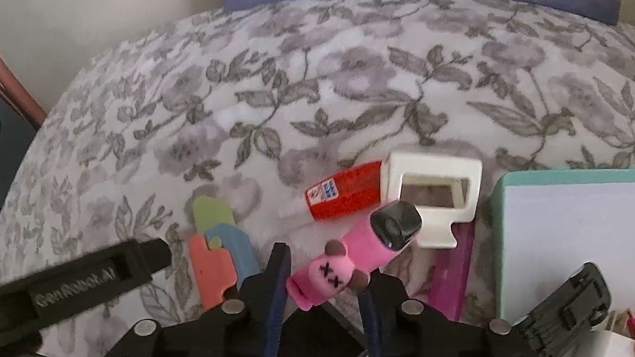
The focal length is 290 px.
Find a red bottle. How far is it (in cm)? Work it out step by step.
Location: (347, 196)
Edge pixels: (327, 178), (340, 216)
Span in the image = √((340 - 327)² + (216 - 178)²) = 40 px
Physical span ≈ 2.4 cm
Depth = focal length × physical span / span in the image = 290 × 2.4 / 40 = 17.4 cm
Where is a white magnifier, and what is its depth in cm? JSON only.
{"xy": [433, 196], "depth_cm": 17.4}
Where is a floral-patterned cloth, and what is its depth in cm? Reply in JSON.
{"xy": [361, 86], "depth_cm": 23.6}
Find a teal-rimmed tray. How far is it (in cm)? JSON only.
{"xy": [502, 243], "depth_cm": 12.2}
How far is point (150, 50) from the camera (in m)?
0.41
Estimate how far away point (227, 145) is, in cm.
24.1
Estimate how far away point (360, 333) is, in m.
0.13
